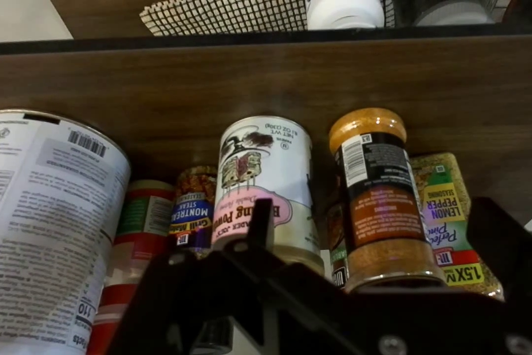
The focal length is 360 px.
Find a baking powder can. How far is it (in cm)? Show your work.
Pixel: (266, 178)
Endpoints: (216, 188), (311, 196)
Size in the image = √((311 − 216)² + (196 − 188)²) = 95 px
Physical size ≈ 6.0 cm
Distance from the camera = focal length × physical size ÷ size in the image = 360 × 6.0 ÷ 95 = 22.7 cm
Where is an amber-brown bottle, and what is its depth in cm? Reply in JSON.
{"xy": [382, 197], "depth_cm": 20.4}
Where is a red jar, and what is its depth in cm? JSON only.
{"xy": [146, 222], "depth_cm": 27.0}
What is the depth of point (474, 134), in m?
0.269
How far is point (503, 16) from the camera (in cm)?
34.5
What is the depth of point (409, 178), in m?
0.216
